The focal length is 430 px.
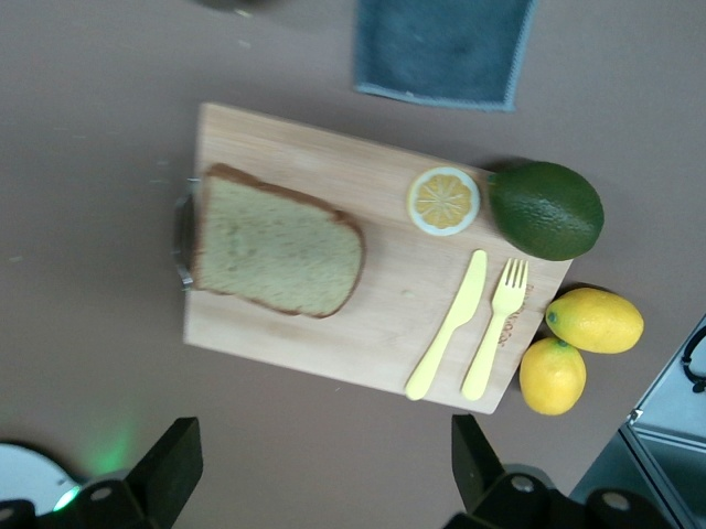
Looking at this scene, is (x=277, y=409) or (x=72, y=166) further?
(x=277, y=409)

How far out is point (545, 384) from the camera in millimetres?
384

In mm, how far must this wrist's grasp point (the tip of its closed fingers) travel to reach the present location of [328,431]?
345

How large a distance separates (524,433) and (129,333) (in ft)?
1.43

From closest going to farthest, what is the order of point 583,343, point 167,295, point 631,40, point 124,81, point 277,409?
point 631,40, point 124,81, point 583,343, point 167,295, point 277,409

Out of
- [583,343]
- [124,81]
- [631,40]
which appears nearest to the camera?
[631,40]

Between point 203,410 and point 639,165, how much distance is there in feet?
1.62

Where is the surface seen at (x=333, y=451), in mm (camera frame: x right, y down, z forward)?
(-25, 216, 496)

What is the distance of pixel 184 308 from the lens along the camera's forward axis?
0.43 m

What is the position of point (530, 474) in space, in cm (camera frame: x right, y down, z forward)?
(4.4, 5.2, 10.6)

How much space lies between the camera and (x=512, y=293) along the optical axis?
374mm

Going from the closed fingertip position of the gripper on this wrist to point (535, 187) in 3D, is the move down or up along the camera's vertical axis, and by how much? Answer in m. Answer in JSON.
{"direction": "up", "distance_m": 0.112}

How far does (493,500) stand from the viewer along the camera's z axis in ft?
0.32

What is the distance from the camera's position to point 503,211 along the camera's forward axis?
0.30 meters

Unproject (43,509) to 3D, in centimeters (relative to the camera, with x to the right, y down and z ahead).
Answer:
(-37.5, 29.3, 51.0)

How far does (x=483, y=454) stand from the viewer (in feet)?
0.39

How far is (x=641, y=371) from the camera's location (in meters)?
0.42

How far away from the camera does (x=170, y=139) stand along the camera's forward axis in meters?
0.36

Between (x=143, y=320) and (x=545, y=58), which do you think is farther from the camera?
(x=143, y=320)

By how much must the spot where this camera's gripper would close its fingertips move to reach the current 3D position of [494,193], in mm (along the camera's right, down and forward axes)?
(111, -112, 142)

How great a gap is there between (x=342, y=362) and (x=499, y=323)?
157mm

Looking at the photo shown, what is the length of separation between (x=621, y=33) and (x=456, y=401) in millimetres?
347

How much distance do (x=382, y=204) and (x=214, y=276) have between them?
0.16 m

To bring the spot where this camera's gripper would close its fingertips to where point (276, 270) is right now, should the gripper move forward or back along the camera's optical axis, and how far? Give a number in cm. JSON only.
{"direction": "forward", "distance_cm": 21.1}

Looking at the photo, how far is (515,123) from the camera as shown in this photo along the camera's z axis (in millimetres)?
333

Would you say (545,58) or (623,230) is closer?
(545,58)

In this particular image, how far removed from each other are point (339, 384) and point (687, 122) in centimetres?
38.1
